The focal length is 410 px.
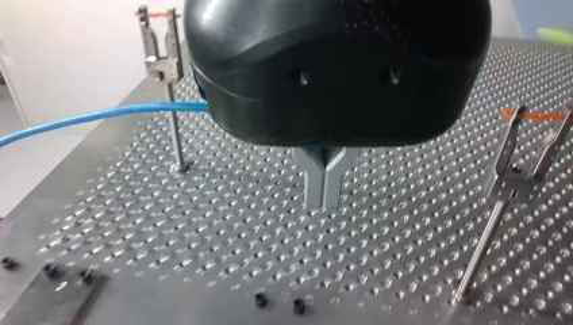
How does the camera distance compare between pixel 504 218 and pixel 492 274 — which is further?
pixel 504 218

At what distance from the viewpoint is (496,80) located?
659 mm

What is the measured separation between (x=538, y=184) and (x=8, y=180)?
1.76 metres

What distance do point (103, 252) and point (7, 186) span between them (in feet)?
4.76

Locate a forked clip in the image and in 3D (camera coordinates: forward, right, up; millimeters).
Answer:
[165,67], at (377, -114, 96)

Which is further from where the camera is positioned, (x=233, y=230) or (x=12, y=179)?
(x=12, y=179)

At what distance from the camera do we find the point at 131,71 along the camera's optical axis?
157.0cm

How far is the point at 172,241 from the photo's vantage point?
36.9cm

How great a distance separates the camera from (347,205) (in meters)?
0.41

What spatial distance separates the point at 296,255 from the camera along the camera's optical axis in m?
0.36

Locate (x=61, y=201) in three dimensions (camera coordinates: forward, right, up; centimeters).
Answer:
(40.7, -22.5, -2.9)

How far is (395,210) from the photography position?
1.352 feet

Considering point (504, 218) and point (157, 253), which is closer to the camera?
point (157, 253)

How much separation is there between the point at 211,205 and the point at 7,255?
17.7 centimetres

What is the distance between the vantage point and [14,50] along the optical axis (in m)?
1.57

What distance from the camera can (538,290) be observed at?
337 millimetres

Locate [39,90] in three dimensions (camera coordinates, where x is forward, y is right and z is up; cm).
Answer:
(167.5, -101.5, 33.1)

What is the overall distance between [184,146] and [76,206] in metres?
0.14
